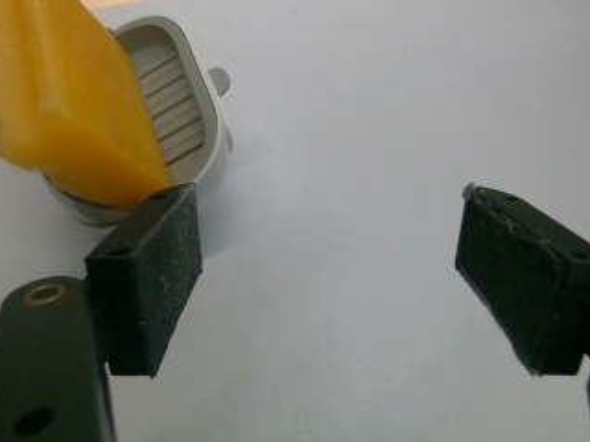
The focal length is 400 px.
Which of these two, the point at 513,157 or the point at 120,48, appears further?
the point at 513,157

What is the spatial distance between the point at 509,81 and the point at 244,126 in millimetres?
238

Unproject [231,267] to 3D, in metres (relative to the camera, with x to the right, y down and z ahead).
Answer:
(-0.034, 0.025, 0.213)

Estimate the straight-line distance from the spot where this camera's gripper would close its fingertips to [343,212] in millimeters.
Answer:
134

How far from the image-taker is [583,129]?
0.321m

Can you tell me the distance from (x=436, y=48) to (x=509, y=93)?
0.244 ft

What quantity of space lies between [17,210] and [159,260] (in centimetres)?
17.4

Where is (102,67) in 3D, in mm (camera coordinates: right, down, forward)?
(-88, -70, 184)

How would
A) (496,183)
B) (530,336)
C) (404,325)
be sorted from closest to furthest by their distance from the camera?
(530,336) < (404,325) < (496,183)

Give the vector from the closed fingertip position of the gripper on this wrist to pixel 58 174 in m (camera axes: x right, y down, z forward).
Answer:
(-0.097, -0.019, 0.032)

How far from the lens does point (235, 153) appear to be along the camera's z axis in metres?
0.256

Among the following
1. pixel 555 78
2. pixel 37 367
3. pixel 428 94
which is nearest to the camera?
pixel 37 367

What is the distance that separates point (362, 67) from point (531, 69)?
0.164 m

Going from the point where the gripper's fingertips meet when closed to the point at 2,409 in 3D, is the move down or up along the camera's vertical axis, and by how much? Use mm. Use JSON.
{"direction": "down", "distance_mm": 22}

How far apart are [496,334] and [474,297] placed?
2.2 cm

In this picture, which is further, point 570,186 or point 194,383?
point 570,186

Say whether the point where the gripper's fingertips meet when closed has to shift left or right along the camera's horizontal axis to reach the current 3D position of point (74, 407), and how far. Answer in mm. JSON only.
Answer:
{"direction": "left", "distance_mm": 41}

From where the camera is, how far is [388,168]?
268 mm

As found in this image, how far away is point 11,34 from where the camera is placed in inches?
5.61

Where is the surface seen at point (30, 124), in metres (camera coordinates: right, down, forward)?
(-0.084, -0.031, 0.128)

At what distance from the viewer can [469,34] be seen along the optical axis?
0.373m

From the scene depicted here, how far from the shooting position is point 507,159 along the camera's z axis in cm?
29.1

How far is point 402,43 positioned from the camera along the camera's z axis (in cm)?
34.7

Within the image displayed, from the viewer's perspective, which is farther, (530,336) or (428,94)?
(428,94)

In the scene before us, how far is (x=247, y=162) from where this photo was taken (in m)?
0.253

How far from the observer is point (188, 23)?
0.322 m

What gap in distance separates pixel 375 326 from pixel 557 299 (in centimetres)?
14.0
